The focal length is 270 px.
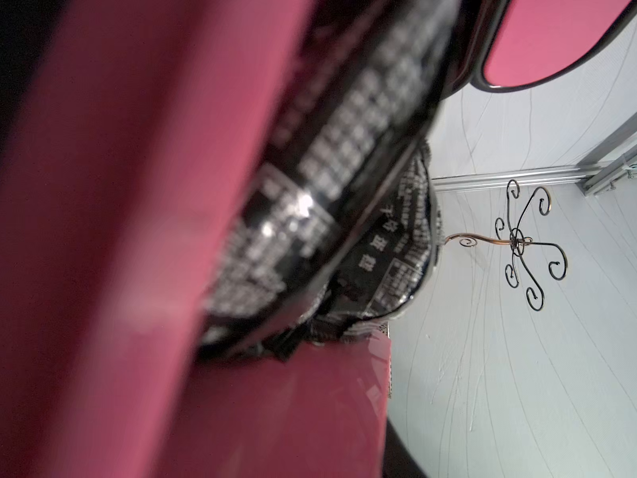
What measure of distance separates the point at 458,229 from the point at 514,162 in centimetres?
19.9

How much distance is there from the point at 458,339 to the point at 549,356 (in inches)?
6.99

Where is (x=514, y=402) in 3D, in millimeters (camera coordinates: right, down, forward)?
(425, 334, 618)

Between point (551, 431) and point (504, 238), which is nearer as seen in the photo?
point (551, 431)

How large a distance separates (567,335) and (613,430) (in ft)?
0.54

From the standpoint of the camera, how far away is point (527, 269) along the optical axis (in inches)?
27.33

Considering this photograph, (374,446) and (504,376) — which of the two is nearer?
(374,446)

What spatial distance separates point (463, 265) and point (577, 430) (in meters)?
0.36

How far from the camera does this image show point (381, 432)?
0.227 ft

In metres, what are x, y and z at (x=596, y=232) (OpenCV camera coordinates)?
(0.665, -0.016, 0.685)

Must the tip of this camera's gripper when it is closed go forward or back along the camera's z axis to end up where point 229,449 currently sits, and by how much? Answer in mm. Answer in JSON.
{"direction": "back", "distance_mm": 35}

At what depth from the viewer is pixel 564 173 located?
2.343ft

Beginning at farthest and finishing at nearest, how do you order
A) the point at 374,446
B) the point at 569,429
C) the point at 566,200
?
the point at 566,200, the point at 569,429, the point at 374,446

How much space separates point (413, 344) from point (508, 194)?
46.1cm

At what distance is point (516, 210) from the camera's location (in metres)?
0.74

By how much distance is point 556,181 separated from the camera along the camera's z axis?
728mm

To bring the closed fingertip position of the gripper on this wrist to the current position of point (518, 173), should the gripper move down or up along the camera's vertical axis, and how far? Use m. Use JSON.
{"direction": "up", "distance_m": 0.211}

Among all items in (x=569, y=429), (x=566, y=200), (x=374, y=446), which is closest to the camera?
(x=374, y=446)

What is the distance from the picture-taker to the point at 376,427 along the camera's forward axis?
70 millimetres

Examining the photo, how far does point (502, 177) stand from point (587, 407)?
0.51 metres

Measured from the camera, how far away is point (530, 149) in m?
0.65

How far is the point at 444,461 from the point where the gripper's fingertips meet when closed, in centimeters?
71.7

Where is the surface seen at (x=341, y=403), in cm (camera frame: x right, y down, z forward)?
(0.6, 4.1, 7.2)

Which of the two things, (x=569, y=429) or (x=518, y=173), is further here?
(x=518, y=173)

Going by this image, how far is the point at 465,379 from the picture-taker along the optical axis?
0.65 meters

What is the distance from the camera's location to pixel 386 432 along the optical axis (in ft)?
0.23

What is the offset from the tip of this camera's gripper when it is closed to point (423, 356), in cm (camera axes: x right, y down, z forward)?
(26.3, 22.3, 59.0)
